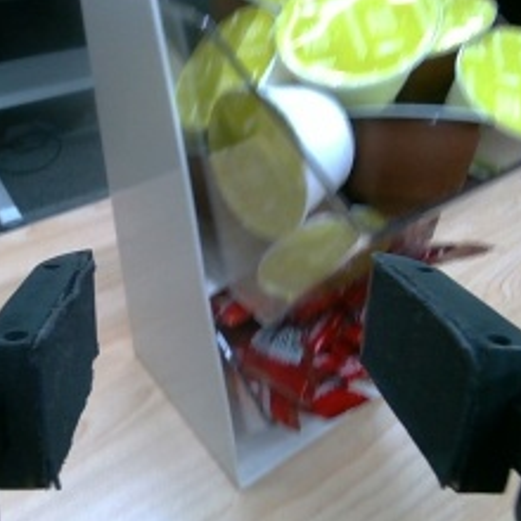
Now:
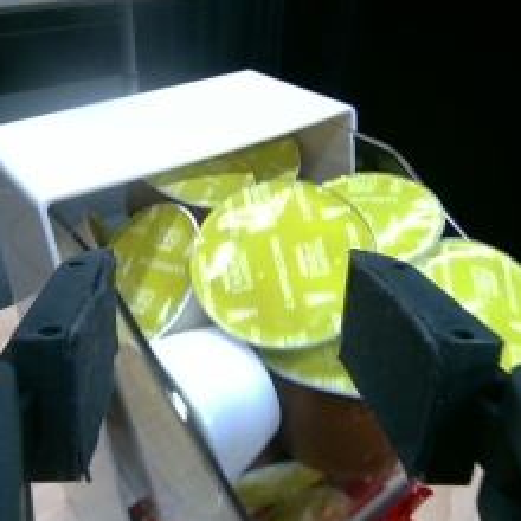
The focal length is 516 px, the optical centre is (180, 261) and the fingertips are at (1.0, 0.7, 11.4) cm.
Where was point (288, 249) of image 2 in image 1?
[359, 16]
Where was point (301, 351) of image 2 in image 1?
[375, 87]
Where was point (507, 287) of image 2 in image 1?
out of view
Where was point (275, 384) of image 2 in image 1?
[352, 128]
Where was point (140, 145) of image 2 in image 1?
out of view
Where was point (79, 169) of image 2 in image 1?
out of view
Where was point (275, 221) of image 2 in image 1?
out of view
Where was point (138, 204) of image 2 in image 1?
[221, 15]
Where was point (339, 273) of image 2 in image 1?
[405, 29]
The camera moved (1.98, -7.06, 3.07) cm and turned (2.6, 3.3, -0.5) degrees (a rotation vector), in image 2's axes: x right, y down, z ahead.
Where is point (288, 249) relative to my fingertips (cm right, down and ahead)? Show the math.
Same point in image 1: (359, 16)
Lens distortion: small
Without the rotation = (359, 16) rotated by (-2.6, -3.3, 0.5) degrees = (325, 50)
Shift in y = 50 − 249 = -199 px
Pixels from centre = 50 − 261 = -211 px
Depth = (focal length × move down − pixels from centre × move ahead) / shift = (516 × (-7.06) − (-211) × 3.07) / (-199) = (-3642.96 − (-647.77)) / (-199) = -2995.19 / (-199) = 15.1 cm
Right of the camera = (x − centre x) × depth / focal length = (288 − 180) × 15.1 / 516 = 3.2 cm
Down from the camera = (y − centre y) × depth / focal length = (249 − 261) × 15.1 / 516 = -0.4 cm
Offset = (right, down, depth) − fingertips = (3.2, -0.4, 15.1) − (1.0, 0.7, 11.4) = (2.2, -1.1, 3.7) cm
Between the fingers? no
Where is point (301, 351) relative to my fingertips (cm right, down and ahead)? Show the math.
Same point in image 1: (375, 87)
Lens distortion: small
Without the rotation = (375, 87) rotated by (-2.6, -3.3, 0.5) degrees = (341, 117)
Shift in y = 117 − 351 = -234 px
Pixels from centre = 117 − 261 = -144 px
Depth = (focal length × move down − pixels from centre × move ahead) / shift = (516 × (-7.06) − (-144) × 3.07) / (-234) = (-3642.96 − (-442.08)) / (-234) = -3200.88 / (-234) = 13.7 cm
Right of the camera = (x − centre x) × depth / focal length = (301 − 180) × 13.7 / 516 = 3.2 cm
Down from the camera = (y − centre y) × depth / focal length = (351 − 261) × 13.7 / 516 = 2.4 cm
Offset = (right, down, depth) − fingertips = (3.2, 2.4, 13.7) − (1.0, 0.7, 11.4) = (2.2, 1.7, 2.3) cm
Between the fingers? no
